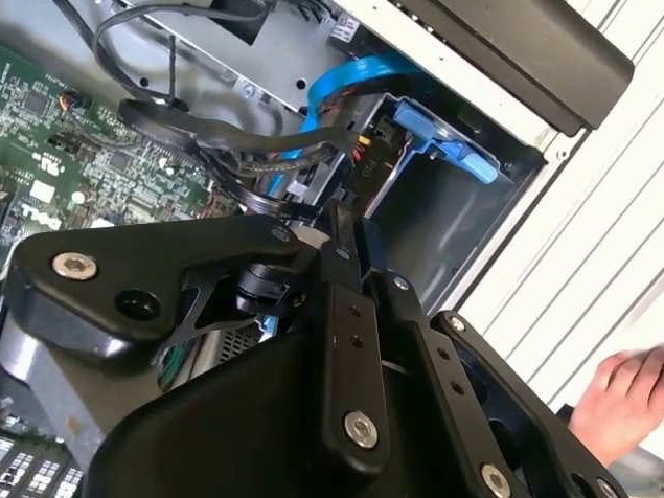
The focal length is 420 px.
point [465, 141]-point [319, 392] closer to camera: Point [319, 392].
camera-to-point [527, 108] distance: 15 centimetres.
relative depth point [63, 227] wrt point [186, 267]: 21 centimetres.
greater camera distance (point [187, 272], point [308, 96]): Point [308, 96].
